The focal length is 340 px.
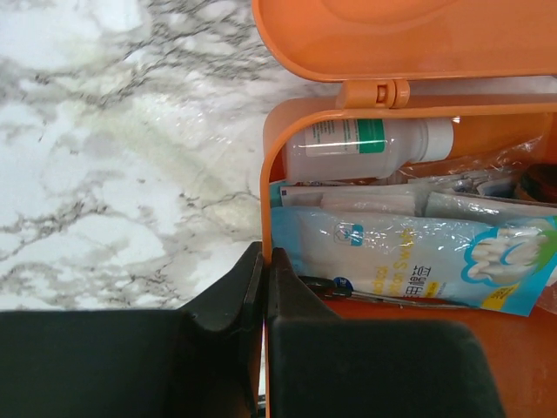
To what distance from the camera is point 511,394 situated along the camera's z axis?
181 mm

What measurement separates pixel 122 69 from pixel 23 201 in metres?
0.140

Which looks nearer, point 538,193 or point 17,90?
point 538,193

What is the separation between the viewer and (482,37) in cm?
12.9

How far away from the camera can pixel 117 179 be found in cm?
26.6

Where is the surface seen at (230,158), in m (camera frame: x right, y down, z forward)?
(-0.038, -0.041, 0.257)

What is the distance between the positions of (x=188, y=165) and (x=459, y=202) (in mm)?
186

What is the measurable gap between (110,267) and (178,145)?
0.422 ft

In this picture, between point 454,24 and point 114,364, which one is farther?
point 454,24

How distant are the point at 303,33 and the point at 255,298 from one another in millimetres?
97

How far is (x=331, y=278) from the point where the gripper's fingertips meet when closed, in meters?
0.055

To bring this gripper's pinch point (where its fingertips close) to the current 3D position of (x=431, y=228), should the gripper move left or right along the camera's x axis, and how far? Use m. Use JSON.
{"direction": "right", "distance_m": 0.083}

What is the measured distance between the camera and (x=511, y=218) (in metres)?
0.173

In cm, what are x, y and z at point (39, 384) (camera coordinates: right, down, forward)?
(-2.1, 1.5, 2.9)

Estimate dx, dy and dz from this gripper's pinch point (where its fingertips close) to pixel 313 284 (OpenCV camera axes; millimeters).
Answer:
(24, 20, 38)

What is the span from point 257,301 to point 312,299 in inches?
0.58

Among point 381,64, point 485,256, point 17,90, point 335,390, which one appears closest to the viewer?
point 335,390

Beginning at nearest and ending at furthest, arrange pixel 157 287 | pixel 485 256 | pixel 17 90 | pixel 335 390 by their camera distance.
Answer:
1. pixel 335 390
2. pixel 485 256
3. pixel 17 90
4. pixel 157 287

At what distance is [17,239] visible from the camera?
0.288 meters

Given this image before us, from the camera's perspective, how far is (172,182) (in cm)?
26.5

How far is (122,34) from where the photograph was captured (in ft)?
0.749

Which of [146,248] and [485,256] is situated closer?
[485,256]

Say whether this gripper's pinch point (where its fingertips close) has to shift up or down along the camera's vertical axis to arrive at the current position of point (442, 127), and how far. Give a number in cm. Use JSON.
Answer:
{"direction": "up", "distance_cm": 6.0}

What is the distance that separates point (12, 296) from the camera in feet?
1.016

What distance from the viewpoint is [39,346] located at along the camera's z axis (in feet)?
0.103

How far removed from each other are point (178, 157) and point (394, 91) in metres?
0.189

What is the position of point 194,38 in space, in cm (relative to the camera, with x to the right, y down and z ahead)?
(-5.8, -11.8, 22.8)
